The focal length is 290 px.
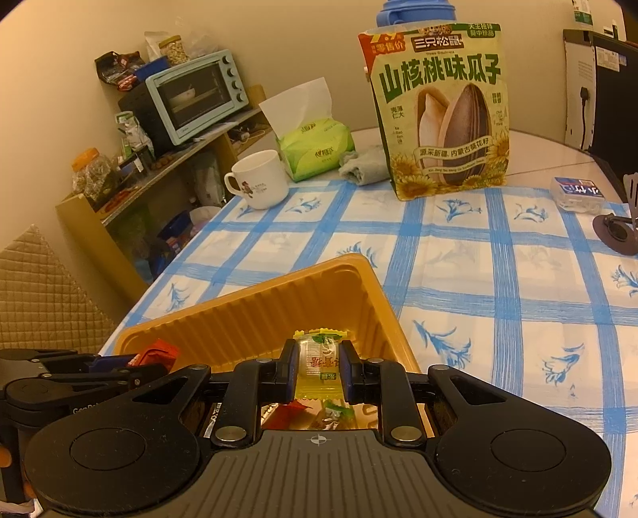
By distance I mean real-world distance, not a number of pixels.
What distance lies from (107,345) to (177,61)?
1040 millimetres

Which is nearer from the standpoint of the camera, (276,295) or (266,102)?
(276,295)

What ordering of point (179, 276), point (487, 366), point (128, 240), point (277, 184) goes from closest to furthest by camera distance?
1. point (487, 366)
2. point (179, 276)
3. point (277, 184)
4. point (128, 240)

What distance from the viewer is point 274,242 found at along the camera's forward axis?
42.9 cm

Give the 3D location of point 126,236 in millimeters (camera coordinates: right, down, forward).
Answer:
(-778, -103, 1028)

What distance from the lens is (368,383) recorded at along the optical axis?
3.54 inches

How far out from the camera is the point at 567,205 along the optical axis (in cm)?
31.2

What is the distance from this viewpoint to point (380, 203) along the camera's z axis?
1.416 ft

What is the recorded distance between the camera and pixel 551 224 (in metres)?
0.306

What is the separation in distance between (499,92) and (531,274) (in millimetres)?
242

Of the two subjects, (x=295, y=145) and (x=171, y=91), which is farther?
(x=171, y=91)

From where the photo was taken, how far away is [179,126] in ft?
3.048

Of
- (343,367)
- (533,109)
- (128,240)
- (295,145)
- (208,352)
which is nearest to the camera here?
(343,367)

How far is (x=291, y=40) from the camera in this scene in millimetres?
954

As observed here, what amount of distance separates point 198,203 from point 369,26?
1022 millimetres

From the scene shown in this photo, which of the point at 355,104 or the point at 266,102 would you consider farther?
the point at 355,104

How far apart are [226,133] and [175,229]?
418 millimetres

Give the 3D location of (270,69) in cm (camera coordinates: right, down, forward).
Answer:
(-20.3, -80.7, 107.7)

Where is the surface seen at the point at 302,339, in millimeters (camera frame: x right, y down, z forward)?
(-8, 39, 142)

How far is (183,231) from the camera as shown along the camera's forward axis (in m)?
1.072

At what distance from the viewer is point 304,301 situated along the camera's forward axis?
0.265 metres

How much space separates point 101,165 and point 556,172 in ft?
4.075

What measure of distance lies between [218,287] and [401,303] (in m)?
0.237
